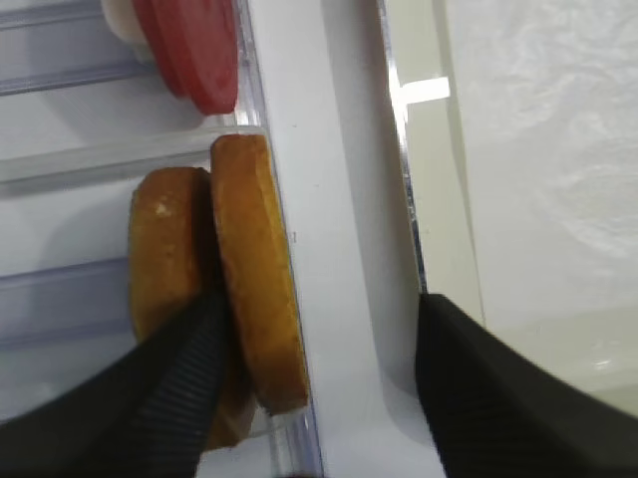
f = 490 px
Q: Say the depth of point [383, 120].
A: 227 mm.
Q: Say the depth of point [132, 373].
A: 80 mm.
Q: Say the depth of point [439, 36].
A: 225 mm.
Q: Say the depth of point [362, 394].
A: 236 mm.
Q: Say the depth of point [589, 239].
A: 236 mm.
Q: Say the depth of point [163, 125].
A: 222 mm.
